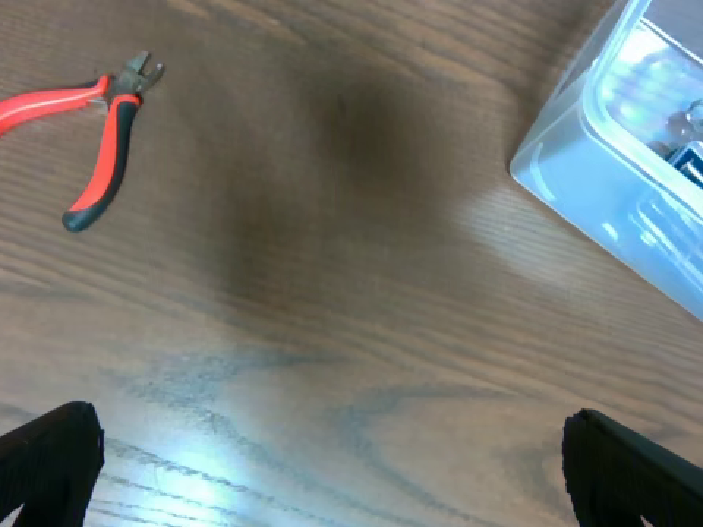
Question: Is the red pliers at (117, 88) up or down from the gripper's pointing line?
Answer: up

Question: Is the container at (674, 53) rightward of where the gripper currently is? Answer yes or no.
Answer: yes

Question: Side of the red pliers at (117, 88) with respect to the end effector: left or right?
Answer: left

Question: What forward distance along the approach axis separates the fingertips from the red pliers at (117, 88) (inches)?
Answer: 8.5 inches

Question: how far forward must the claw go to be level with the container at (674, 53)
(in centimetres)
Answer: 29.2 centimetres

